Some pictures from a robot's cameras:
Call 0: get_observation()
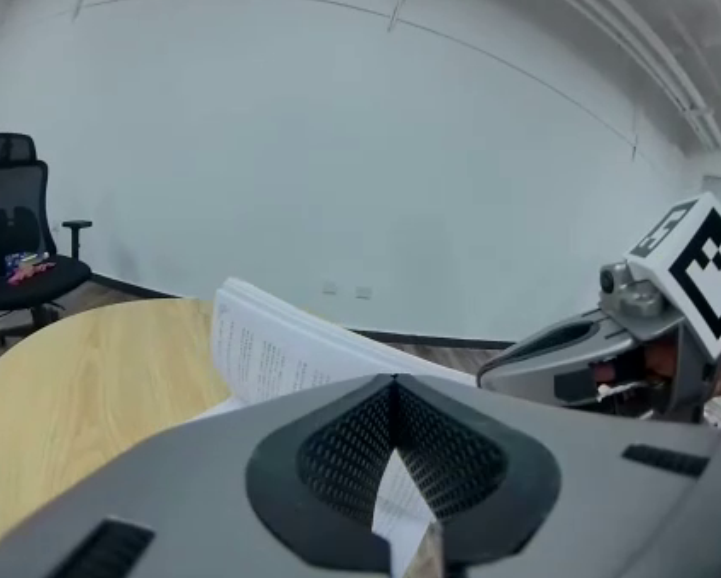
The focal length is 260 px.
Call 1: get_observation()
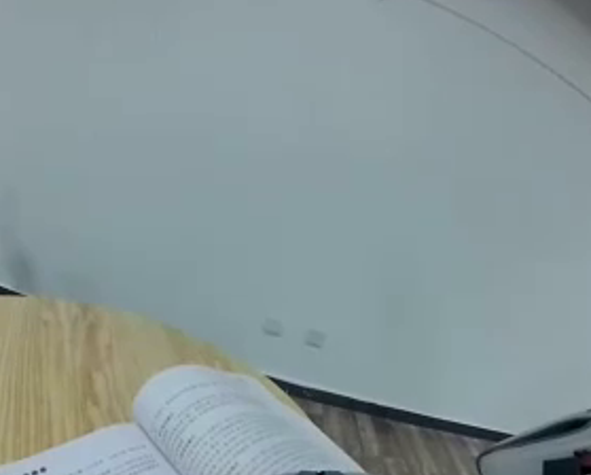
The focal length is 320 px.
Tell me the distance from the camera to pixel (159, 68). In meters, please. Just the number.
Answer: 1.47
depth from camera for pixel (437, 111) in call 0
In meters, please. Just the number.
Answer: 1.31
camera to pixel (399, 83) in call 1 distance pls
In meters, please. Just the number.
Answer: 1.47
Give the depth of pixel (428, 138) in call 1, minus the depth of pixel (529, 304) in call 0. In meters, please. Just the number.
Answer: -0.41
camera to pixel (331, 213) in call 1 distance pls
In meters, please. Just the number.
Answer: 1.51
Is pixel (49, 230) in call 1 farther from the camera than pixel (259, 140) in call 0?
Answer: Yes.
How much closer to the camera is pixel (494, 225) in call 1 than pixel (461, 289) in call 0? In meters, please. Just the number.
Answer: 0.27
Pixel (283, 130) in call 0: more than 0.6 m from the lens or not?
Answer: Yes.
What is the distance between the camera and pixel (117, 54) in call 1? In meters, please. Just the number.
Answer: 1.47
